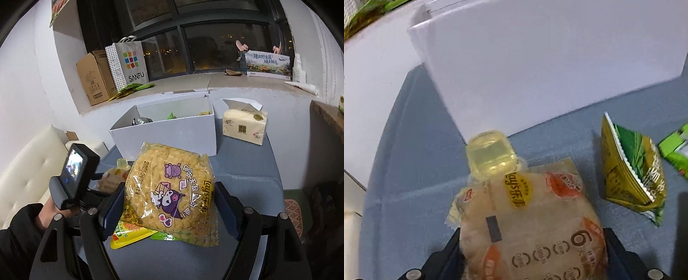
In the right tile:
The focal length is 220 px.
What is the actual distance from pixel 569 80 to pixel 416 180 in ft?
0.53

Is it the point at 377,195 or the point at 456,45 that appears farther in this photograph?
the point at 377,195

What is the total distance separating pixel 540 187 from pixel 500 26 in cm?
10.3

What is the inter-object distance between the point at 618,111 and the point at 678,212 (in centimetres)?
11.0

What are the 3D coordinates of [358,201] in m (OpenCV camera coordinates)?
(-0.532, 0.175, 0.556)

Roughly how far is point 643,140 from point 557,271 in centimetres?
9.7

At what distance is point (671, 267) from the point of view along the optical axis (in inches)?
3.62

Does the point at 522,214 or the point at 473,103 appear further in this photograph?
the point at 473,103

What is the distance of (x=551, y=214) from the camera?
0.10 m

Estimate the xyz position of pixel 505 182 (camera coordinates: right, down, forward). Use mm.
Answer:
(-6, 24, 120)

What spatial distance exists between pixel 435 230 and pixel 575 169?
0.11 meters

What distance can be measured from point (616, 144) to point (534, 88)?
0.263 feet

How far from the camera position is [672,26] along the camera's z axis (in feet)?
0.53

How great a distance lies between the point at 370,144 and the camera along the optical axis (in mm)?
492

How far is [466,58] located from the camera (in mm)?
133

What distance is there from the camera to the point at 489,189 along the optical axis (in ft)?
0.39

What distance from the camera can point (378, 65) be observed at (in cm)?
36.1

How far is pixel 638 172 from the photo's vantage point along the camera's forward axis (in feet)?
0.37

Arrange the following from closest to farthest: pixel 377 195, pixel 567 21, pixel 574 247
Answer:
pixel 574 247, pixel 567 21, pixel 377 195

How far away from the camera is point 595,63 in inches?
6.74

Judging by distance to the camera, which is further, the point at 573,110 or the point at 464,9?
the point at 573,110

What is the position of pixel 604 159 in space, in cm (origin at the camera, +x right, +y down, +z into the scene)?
(5.8, 1.2, 13.4)

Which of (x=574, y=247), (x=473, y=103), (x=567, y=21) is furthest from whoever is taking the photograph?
(x=473, y=103)
